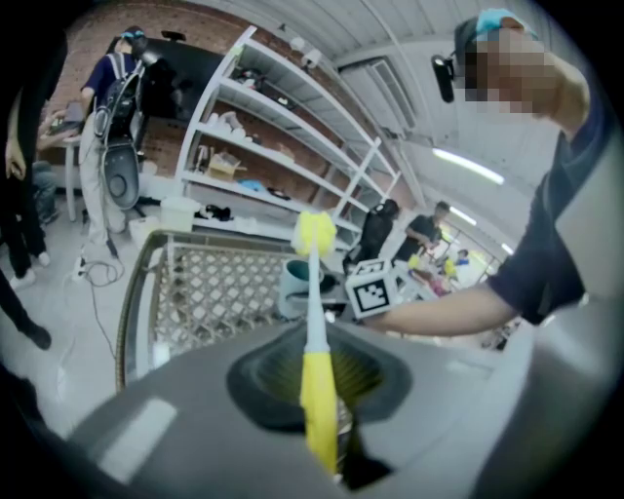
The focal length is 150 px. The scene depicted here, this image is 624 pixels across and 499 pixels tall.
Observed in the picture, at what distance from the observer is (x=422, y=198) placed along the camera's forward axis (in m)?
3.897

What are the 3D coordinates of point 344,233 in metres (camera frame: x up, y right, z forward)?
(0.334, 0.659, 3.071)

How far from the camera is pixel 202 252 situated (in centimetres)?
35.3

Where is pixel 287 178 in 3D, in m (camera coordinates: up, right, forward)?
(1.032, -0.387, 2.016)

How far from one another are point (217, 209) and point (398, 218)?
473.8cm

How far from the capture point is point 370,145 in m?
1.756

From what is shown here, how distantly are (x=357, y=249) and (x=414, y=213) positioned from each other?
15.939 ft

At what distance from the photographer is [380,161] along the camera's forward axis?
202.5 centimetres

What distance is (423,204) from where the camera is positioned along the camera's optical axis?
4.264m

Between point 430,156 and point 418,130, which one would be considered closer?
point 418,130

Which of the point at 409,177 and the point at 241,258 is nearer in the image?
the point at 241,258

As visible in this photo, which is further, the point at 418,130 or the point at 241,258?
the point at 418,130

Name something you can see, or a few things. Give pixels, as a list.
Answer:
- brush (314, 323)

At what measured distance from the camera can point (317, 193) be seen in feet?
7.899

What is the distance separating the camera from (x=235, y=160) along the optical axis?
4.218ft

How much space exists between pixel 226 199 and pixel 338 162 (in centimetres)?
166.8

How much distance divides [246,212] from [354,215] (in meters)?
2.045

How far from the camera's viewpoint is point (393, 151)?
100.20 inches
